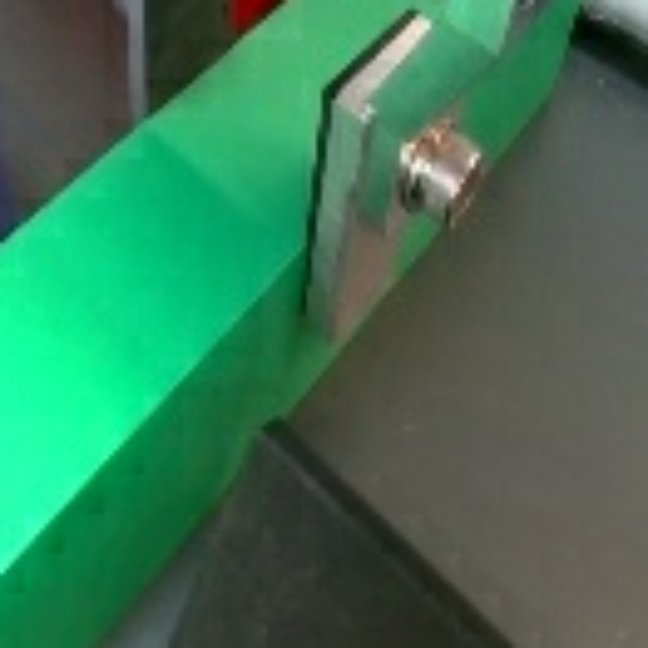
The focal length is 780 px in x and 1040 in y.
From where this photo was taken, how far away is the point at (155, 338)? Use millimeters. 135 mm
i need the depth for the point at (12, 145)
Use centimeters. 19.0 cm
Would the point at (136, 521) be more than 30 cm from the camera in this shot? No
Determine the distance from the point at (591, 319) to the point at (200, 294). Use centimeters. 8.8 cm
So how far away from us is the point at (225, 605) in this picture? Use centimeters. 11.3 cm
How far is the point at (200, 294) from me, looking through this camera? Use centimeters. 14.1 cm
